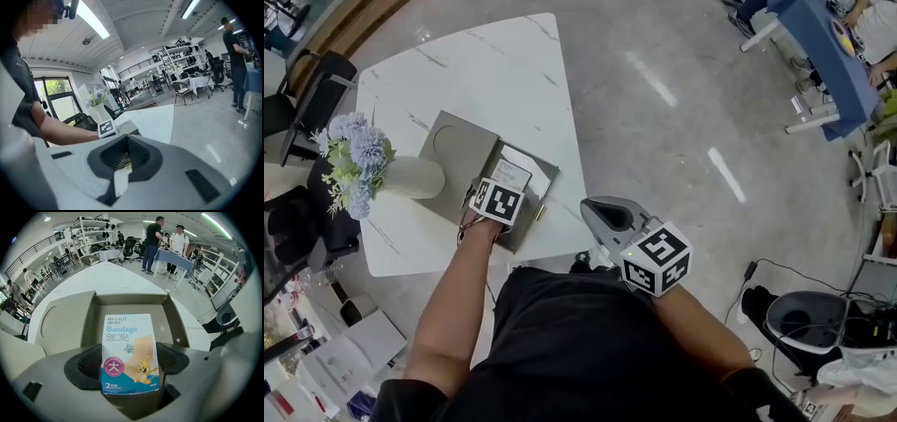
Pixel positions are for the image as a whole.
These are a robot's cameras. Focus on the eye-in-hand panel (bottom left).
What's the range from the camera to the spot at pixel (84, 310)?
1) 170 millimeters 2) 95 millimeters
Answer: 2)
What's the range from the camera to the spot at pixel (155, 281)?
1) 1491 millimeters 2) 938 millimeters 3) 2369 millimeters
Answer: 1)
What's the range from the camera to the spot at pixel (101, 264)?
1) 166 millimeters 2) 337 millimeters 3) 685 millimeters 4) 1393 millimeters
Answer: 2)
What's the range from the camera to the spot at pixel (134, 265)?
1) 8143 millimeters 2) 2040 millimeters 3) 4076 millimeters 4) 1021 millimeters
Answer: 2)
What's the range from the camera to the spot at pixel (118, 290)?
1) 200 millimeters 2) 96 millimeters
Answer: 1)
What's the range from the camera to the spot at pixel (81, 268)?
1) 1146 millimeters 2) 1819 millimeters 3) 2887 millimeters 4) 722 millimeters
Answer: 2)
